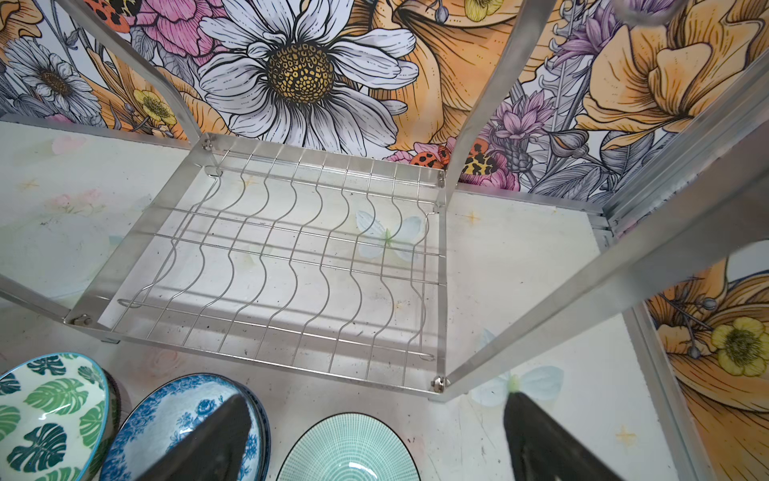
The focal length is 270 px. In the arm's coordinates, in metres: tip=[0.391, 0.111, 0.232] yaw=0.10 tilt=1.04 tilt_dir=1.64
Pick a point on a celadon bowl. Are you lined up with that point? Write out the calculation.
Celadon bowl: pixel (349, 454)
Going straight down, the gripper lands at: (364, 427)
Gap right in the picture: about -0.012 m
Gap up in the picture: about -0.018 m
Picture right, in the arm's axes = (cos(yaw), sin(yaw)) = (cos(0.10), sin(0.10)) = (0.995, 0.100)
Picture up, in the arm's axes = (-sin(yaw), cos(yaw)) = (-0.100, 0.995)
Move = gap right * picture right + gap up * picture up = -0.012 * (0.995, 0.100) + (-0.018) * (-0.100, 0.995) = (-0.010, -0.019) m
Goal = tip + move = (0.391, 0.111) + (-0.010, -0.019) = (0.381, 0.092) m
Distance to move = sqrt((-0.010)^2 + (-0.019)^2) = 0.021 m
Lined up (within 0.02 m)? 0.021 >= 0.02, so no
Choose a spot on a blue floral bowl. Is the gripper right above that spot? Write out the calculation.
Blue floral bowl: pixel (174, 420)
Going straight down, the gripper lands at: (364, 427)
Gap right in the picture: about -0.170 m
Gap up in the picture: about 0.007 m
Picture right, in the arm's axes = (cos(yaw), sin(yaw)) = (cos(0.10), sin(0.10)) = (0.995, 0.100)
Picture up, in the arm's axes = (-sin(yaw), cos(yaw)) = (-0.100, 0.995)
Move = gap right * picture right + gap up * picture up = -0.170 * (0.995, 0.100) + 0.007 * (-0.100, 0.995) = (-0.170, -0.010) m
Goal = tip + move = (0.391, 0.111) + (-0.170, -0.010) = (0.221, 0.101) m
Distance to move = sqrt((-0.170)^2 + (-0.010)^2) = 0.170 m
Lined up (within 0.02 m)? 0.170 >= 0.02, so no
